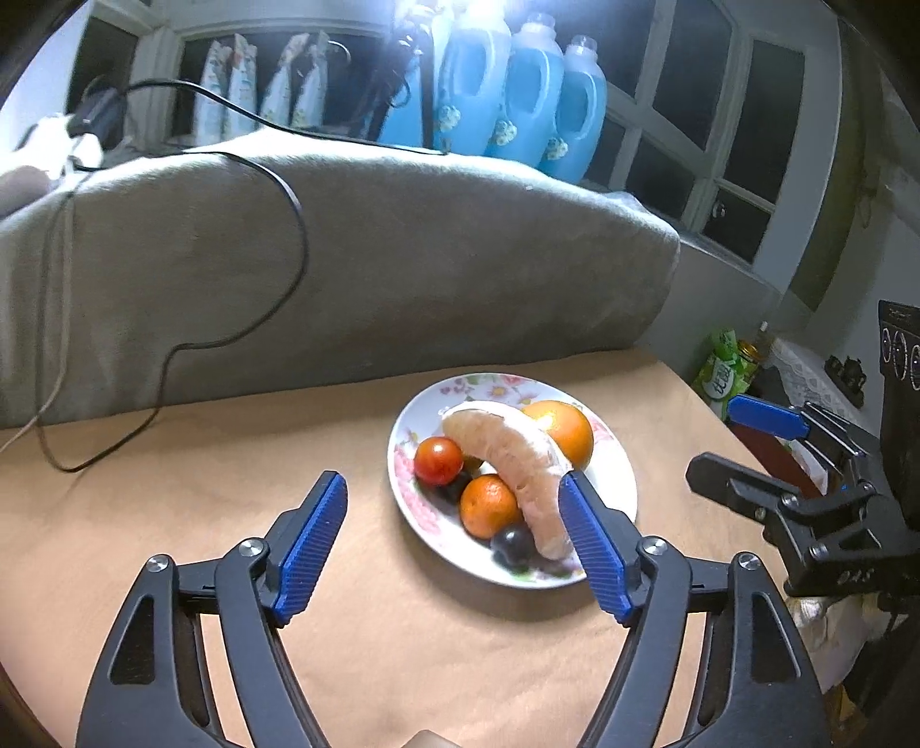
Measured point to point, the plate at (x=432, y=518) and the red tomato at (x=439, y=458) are 3.6 cm apart.
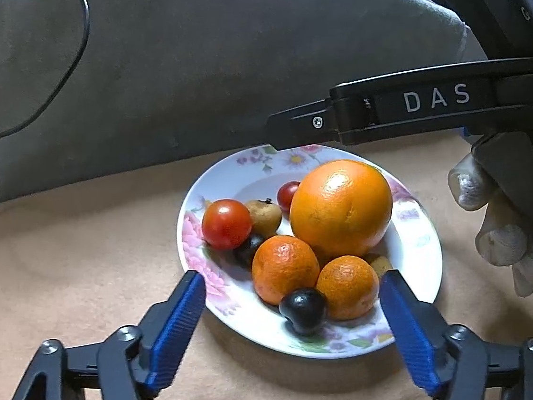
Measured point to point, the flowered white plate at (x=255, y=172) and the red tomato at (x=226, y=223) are 7.8 cm apart.
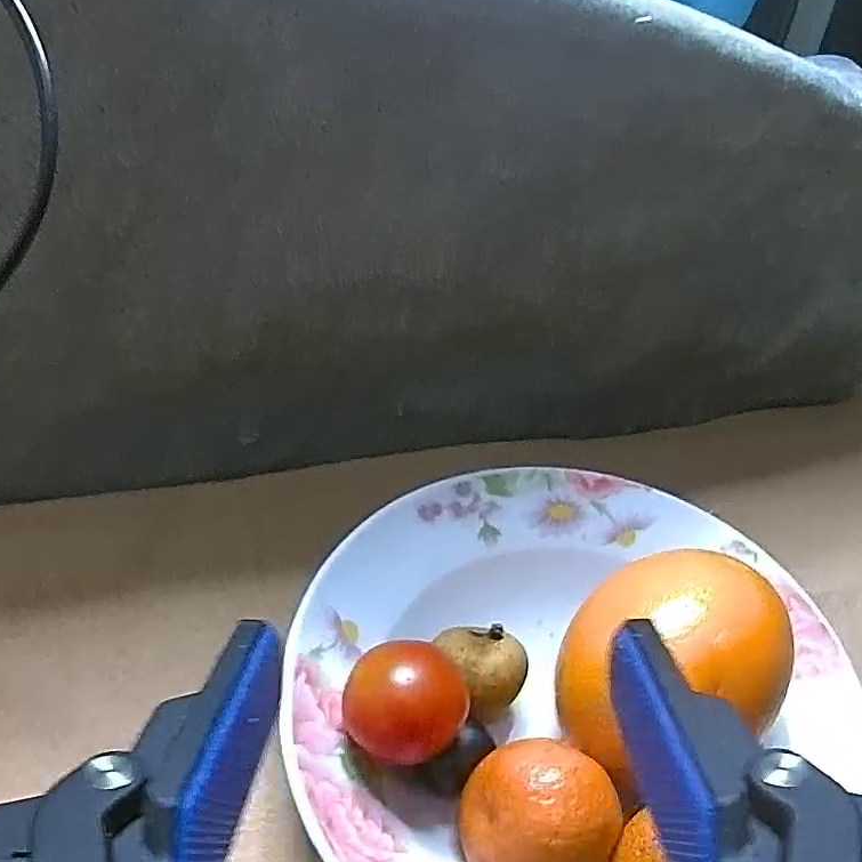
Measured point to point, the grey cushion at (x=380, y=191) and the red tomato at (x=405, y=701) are 14.0 cm apart.
